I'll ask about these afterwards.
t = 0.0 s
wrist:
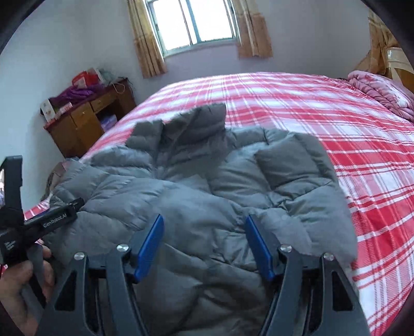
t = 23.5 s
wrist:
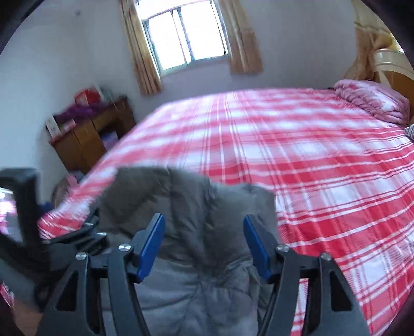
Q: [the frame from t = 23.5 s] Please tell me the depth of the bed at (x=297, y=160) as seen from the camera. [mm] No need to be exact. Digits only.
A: 331
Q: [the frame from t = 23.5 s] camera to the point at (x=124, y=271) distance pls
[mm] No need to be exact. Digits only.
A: 56
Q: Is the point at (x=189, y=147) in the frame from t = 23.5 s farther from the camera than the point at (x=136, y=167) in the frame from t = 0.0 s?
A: Yes
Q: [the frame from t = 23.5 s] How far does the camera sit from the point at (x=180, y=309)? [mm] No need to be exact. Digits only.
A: 140
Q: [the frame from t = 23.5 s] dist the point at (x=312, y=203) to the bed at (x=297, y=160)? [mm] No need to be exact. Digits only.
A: 133
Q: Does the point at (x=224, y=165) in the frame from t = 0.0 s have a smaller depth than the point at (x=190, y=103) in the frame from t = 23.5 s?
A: Yes
